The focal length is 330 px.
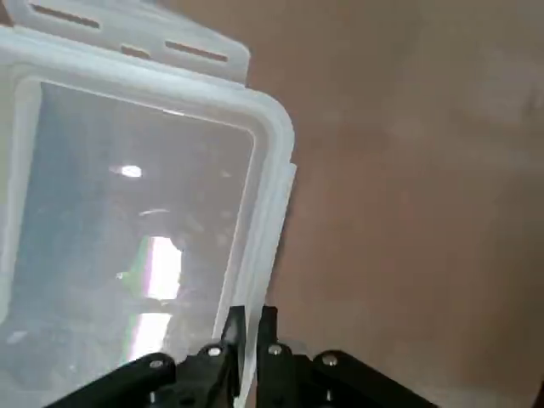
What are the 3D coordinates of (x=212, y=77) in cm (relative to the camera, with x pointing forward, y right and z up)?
(16.9, -3.1, 6.6)

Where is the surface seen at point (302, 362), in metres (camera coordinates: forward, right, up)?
(0.108, 0.010, -0.052)

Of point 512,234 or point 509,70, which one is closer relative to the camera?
point 509,70

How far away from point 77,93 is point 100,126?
0.02 meters

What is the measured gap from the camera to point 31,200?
0.722 feet

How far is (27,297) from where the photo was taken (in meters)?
0.23

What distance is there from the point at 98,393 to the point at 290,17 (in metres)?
0.27

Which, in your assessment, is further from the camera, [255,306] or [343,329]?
[343,329]

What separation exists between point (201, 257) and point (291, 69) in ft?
0.55

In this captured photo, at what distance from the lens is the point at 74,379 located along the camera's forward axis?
247 mm

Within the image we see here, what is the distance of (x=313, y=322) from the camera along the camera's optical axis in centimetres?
32.2

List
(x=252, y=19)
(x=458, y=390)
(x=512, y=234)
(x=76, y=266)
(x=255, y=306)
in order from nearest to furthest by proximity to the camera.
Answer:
(x=255, y=306), (x=76, y=266), (x=252, y=19), (x=512, y=234), (x=458, y=390)

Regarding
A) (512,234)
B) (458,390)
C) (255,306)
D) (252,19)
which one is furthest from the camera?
(458,390)

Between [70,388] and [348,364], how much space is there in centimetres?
24.8

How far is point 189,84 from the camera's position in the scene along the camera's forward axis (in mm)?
172

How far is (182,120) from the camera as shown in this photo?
230mm

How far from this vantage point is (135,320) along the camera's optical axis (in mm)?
247

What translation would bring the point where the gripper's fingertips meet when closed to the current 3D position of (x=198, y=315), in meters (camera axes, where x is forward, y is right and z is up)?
(0.103, -0.050, -0.032)

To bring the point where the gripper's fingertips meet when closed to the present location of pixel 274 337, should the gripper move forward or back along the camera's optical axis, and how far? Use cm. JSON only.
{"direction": "back", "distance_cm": 3.6}

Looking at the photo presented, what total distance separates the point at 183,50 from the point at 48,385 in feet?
0.88

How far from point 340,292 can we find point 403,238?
0.08 metres

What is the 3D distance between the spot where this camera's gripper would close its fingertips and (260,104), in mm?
103

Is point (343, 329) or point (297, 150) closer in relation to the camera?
point (297, 150)

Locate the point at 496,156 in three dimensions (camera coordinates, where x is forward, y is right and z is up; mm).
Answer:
(322, 221, 48)

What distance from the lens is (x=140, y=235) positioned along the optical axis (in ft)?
0.78

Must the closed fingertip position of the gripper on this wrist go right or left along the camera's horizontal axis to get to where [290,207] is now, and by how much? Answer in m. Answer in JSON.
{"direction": "right", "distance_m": 0.024}

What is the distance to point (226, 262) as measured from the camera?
0.26 meters
